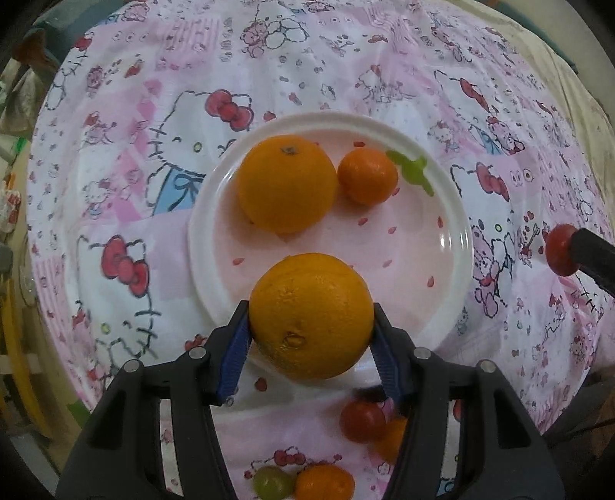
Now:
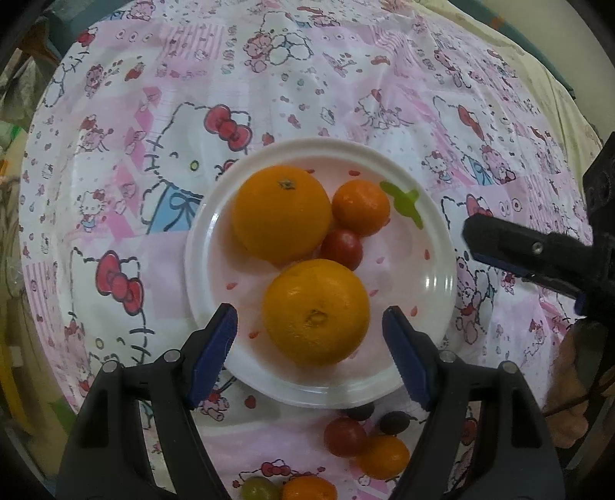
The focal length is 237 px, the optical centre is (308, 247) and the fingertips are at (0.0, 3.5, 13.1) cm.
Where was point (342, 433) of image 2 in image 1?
[359, 416]
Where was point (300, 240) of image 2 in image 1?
[307, 212]
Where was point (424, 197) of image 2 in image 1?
[433, 164]
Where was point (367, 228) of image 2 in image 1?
[375, 195]
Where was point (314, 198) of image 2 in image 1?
[319, 169]
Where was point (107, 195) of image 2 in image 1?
[113, 183]
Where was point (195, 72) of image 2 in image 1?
[194, 63]
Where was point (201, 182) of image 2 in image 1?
[205, 162]
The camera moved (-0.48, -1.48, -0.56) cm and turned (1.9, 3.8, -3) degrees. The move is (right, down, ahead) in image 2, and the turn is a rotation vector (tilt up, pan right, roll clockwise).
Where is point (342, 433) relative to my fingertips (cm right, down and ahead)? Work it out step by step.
Match in image 1: (359, 416)
Lens distortion: too large to triangulate
Depth by eye ≈ 12.4 cm
Right of the camera ≈ 2.3 cm
Down from the camera ≈ 12.7 cm
From the fingertips = (right, down, depth) - fingertips = (2.3, 12.7, 12.4) - (0.0, 3.5, 13.1) = (2.3, 9.2, -0.7) cm
Between the fingers? no
